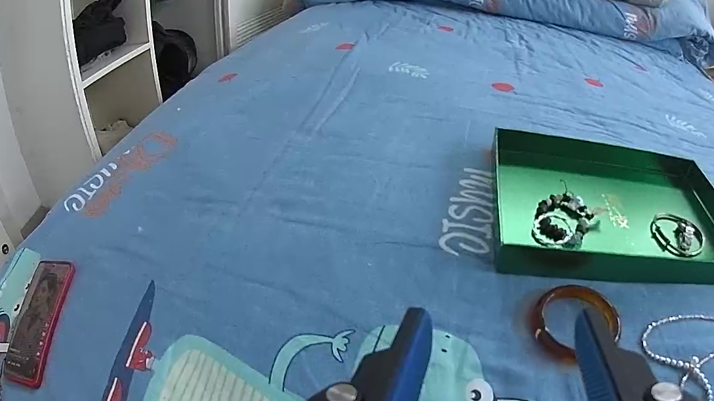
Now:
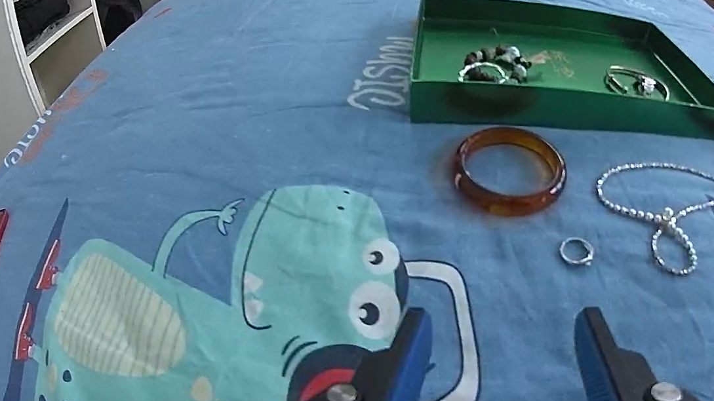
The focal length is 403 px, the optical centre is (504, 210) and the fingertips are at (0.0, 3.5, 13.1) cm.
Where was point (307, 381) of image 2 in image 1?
out of view
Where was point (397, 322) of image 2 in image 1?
out of view
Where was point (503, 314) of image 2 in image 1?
out of view
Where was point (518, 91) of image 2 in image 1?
[584, 254]
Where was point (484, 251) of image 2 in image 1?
[557, 393]
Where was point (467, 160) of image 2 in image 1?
[545, 315]
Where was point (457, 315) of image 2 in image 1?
out of view
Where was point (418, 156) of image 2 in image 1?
[504, 308]
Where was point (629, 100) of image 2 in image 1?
[672, 259]
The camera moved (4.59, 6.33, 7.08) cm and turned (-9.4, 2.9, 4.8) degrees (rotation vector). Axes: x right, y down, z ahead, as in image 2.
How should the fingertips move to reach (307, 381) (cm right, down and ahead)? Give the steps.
Match in image 1: out of view, so can't triangulate
Estimated depth ≈ 16.5 cm
Right of the camera ≈ -9.5 cm
Down from the camera ≈ 8.2 cm
From the fingertips = (right, down, depth) − fingertips = (-9.5, 8.2, 16.5) − (0.0, 3.5, 13.1) = (-9.5, 4.7, 3.4) cm
Between the fingers? no
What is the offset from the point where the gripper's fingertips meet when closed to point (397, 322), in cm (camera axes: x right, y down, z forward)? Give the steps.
Match in image 1: out of view, so can't triangulate
Estimated depth ≈ 19.5 cm
Right of the camera ≈ -5.4 cm
Down from the camera ≈ 5.7 cm
From the fingertips = (right, down, depth) − fingertips = (-5.4, 5.7, 19.5) − (0.0, 3.5, 13.1) = (-5.4, 2.2, 6.4) cm
Between the fingers? no
